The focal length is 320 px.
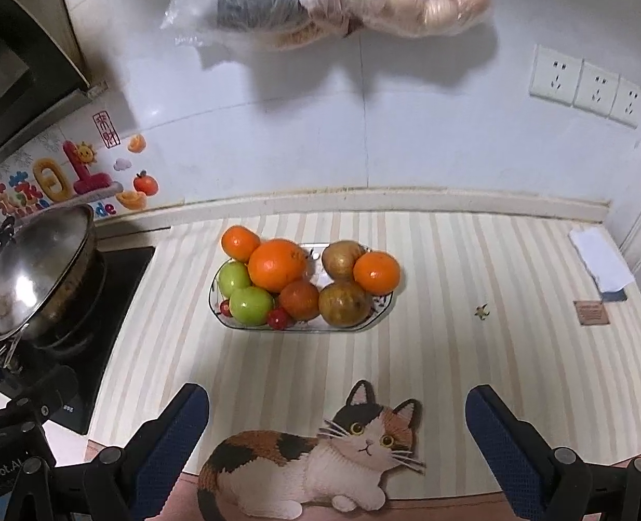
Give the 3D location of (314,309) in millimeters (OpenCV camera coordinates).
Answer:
(-8, 65, 423)

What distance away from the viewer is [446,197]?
55.4 cm

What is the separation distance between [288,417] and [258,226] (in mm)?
368

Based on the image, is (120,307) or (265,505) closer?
(265,505)

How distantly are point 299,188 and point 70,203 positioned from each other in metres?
0.591

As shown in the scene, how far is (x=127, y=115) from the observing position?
46.6 centimetres

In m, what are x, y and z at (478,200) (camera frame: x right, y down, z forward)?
(0.294, -0.120, 0.549)

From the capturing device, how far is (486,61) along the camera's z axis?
361 mm

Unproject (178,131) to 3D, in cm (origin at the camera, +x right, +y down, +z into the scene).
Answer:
(-25.2, -23.4, 50.0)

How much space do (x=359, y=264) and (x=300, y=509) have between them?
319 millimetres

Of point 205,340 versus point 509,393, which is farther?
point 205,340

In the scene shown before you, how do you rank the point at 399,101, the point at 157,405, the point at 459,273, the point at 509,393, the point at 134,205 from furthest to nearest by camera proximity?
the point at 134,205 > the point at 459,273 > the point at 399,101 > the point at 157,405 > the point at 509,393

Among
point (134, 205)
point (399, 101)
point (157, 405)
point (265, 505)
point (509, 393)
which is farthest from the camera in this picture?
point (134, 205)

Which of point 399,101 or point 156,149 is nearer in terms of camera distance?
point 399,101

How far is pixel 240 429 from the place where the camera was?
14.10 inches

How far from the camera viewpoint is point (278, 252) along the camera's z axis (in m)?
0.445

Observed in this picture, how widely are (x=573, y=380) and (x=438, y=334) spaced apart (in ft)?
0.729

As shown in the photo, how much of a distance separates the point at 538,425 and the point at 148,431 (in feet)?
1.406

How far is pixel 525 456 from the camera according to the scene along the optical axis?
61 mm

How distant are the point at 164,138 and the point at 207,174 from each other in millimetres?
111

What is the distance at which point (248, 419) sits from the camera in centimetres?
36.6

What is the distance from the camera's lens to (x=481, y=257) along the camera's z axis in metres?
0.495

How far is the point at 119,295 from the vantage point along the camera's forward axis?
0.541 m
